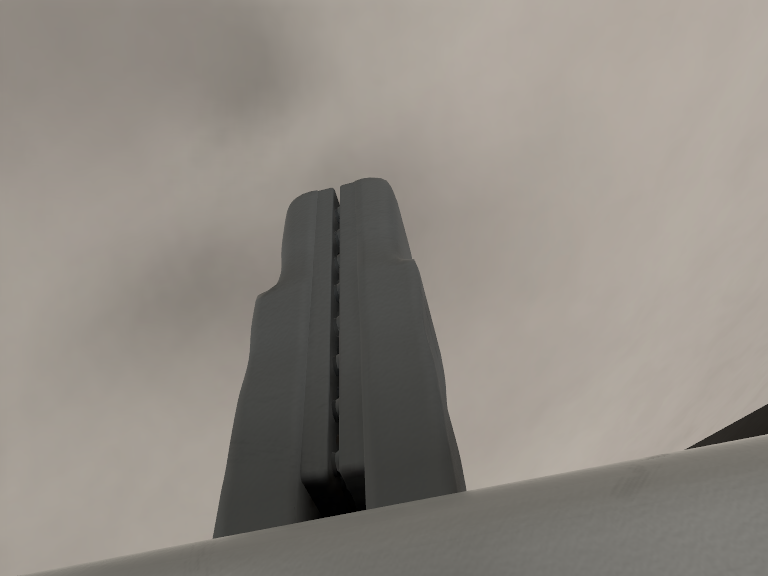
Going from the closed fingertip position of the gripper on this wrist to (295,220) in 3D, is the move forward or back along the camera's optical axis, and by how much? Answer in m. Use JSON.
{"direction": "back", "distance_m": 0.030}

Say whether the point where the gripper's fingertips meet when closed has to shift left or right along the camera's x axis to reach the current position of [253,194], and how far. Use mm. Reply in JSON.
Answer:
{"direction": "left", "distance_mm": 29}

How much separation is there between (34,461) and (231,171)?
0.11 metres

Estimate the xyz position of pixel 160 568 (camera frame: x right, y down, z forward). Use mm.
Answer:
(-19, 24, 50)

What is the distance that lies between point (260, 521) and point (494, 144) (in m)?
0.17

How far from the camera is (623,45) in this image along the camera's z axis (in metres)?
0.21

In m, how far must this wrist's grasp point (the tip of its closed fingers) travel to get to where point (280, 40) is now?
0.04

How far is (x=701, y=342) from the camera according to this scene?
0.45 m

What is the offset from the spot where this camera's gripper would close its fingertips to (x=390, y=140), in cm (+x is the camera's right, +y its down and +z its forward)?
(1.0, -2.1, 3.9)

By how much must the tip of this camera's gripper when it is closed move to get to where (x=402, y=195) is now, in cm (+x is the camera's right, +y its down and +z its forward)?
(1.5, -0.7, 5.5)

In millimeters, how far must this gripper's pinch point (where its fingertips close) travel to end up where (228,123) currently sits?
37

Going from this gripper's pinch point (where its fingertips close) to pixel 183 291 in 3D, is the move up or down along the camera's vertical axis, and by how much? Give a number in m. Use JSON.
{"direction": "down", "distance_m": 0.026}

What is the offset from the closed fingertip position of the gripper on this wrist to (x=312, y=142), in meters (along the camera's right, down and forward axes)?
(-0.012, -0.017, 0.024)

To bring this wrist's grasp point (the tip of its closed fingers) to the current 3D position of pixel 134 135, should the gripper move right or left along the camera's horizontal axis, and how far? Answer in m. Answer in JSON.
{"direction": "left", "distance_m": 0.052}

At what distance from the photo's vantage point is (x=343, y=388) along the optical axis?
0.08 m

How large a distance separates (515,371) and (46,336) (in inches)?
8.97

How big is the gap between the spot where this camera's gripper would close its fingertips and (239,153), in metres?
0.04

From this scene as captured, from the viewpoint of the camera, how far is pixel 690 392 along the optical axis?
512 mm

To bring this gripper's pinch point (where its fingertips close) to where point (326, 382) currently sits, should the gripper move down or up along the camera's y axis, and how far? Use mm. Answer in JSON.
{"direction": "down", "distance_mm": 38}

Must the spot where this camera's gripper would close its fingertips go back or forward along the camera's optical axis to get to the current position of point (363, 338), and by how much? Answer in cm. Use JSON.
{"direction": "back", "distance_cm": 6.1}
